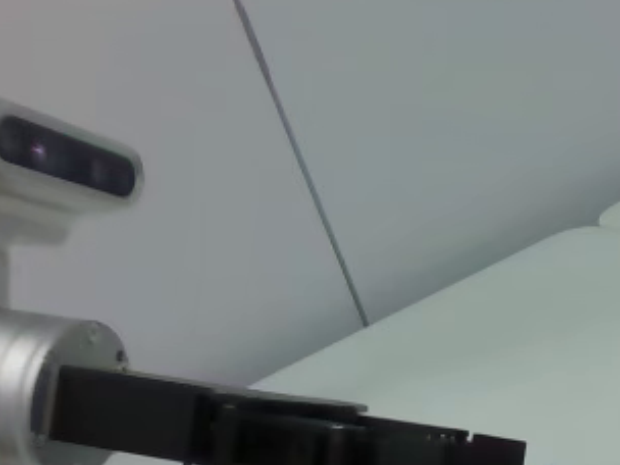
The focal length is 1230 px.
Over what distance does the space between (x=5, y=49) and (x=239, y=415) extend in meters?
0.451

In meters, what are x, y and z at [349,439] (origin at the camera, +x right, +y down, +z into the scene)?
(0.013, 0.068, 0.400)

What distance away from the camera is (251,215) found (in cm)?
85.8

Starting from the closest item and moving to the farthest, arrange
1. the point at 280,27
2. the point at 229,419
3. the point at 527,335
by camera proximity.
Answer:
the point at 229,419 → the point at 527,335 → the point at 280,27

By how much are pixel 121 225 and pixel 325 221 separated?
0.462 feet

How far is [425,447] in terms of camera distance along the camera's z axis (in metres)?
0.400

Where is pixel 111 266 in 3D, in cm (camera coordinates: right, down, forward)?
(-13.0, 2.3, 83.5)

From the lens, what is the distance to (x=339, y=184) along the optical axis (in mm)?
872

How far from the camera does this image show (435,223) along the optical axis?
2.947 feet

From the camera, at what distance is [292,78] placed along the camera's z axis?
0.849 m

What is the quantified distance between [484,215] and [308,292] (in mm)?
144

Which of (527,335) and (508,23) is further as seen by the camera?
(508,23)

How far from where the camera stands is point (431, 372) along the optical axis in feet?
2.385

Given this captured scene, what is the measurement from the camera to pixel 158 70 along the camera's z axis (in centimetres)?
82.1

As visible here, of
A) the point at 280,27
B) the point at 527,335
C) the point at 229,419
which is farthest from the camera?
the point at 280,27

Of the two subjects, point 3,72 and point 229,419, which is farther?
point 3,72

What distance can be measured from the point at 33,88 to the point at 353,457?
466 millimetres

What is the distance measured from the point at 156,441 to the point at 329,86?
482 millimetres

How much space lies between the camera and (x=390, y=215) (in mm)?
887

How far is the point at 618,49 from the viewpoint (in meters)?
0.913

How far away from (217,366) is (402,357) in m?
0.157

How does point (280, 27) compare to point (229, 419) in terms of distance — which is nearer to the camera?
point (229, 419)

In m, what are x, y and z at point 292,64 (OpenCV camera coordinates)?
(-0.011, -0.113, 0.847)
